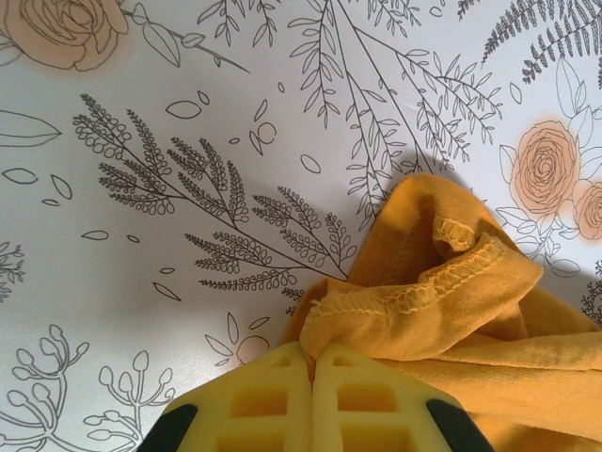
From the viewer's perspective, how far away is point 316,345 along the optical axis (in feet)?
0.282

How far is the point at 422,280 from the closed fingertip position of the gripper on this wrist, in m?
0.037

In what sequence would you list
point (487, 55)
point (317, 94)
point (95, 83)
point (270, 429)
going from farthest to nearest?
point (487, 55), point (317, 94), point (95, 83), point (270, 429)

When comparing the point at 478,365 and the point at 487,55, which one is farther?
the point at 487,55

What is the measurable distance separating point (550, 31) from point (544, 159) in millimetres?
50

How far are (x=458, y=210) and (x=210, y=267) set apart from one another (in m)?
0.076

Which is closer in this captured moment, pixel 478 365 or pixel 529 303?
pixel 478 365

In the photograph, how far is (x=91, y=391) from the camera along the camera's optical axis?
100 millimetres

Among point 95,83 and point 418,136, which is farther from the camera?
point 418,136

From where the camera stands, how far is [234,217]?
10.8cm

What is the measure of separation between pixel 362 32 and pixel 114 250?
0.322 ft

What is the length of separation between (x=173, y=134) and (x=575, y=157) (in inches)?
6.49

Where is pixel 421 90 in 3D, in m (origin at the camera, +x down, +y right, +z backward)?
(-0.047, 0.040, -0.125)

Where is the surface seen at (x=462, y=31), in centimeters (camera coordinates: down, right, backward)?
(-6.9, 5.6, -12.8)

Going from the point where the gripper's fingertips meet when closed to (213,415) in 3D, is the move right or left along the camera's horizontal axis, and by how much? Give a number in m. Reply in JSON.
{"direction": "left", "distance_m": 0.017}

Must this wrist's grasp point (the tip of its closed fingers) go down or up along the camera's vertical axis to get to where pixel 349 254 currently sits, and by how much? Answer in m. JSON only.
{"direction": "up", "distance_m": 0.025}

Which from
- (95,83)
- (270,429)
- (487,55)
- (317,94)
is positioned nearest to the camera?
(270,429)

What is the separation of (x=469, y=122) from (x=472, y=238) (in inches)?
2.02

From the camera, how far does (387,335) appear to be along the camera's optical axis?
0.305 ft

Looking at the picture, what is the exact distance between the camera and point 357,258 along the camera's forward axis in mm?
125

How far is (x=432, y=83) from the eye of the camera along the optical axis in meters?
0.126

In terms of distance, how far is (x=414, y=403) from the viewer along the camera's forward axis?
63 millimetres

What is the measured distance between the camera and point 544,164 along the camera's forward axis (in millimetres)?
152

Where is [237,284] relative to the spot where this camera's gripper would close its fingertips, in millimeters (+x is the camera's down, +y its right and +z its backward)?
(-17, -22, -17)

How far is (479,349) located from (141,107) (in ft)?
0.379

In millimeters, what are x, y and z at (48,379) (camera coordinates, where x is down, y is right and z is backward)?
(40, -68, -96)

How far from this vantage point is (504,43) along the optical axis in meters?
0.135
